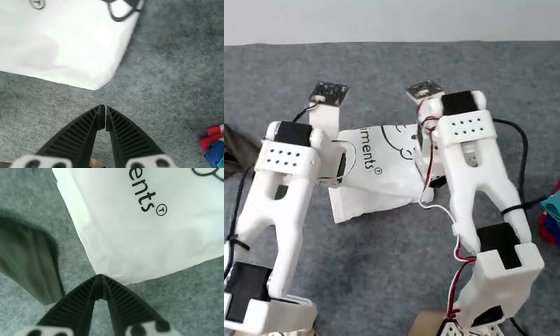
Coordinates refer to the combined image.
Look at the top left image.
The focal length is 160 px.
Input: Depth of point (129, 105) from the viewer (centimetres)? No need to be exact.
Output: 21
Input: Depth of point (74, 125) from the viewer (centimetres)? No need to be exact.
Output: 10
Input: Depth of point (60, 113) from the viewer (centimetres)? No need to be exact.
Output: 22
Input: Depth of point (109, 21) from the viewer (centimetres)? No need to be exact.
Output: 15
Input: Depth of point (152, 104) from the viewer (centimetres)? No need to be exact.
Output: 21
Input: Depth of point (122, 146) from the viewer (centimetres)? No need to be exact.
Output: 9
